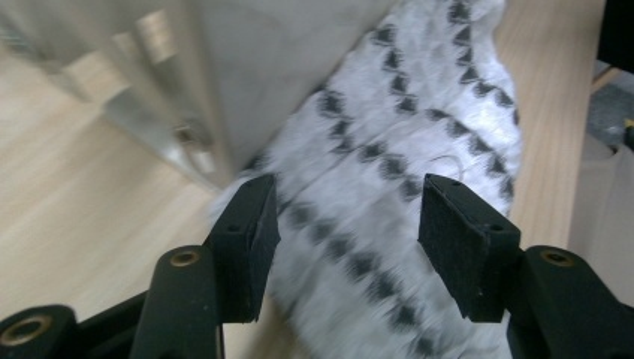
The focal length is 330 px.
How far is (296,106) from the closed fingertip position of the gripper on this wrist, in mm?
38

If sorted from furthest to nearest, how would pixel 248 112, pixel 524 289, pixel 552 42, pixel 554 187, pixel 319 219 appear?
pixel 552 42 → pixel 554 187 → pixel 319 219 → pixel 248 112 → pixel 524 289

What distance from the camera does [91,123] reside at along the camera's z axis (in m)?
0.144

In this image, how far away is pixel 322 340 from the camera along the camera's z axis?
0.104 m

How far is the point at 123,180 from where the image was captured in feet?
0.434

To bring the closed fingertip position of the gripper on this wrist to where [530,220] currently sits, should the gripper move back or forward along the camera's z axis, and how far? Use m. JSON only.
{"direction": "forward", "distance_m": 0.030}

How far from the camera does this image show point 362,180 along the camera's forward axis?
11.9cm

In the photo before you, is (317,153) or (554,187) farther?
(554,187)

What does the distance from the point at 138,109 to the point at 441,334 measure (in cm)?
15.2

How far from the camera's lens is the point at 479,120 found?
0.137m

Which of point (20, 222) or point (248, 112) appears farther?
point (20, 222)

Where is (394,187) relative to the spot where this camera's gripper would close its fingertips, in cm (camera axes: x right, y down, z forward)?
(1.8, -0.5, 0.4)

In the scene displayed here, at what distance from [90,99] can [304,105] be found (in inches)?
4.18

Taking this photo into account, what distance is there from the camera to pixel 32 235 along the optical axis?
0.118 meters

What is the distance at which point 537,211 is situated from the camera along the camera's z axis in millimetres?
146

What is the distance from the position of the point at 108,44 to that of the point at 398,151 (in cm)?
9.5

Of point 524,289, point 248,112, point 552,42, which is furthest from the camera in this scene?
point 552,42

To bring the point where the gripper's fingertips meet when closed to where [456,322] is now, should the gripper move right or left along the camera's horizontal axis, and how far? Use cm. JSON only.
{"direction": "right", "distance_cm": 3.2}

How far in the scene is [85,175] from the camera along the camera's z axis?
0.431 feet

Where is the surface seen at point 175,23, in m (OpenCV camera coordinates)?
(-0.027, -0.029, 0.060)

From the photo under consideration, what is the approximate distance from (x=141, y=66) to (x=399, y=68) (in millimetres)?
101

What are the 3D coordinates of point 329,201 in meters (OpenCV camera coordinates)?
(0.004, 0.008, 0.116)

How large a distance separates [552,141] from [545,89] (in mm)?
41

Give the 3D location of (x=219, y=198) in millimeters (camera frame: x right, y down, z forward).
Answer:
(-38, 7, 126)

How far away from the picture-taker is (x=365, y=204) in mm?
116

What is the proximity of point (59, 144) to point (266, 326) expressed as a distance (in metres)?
0.116
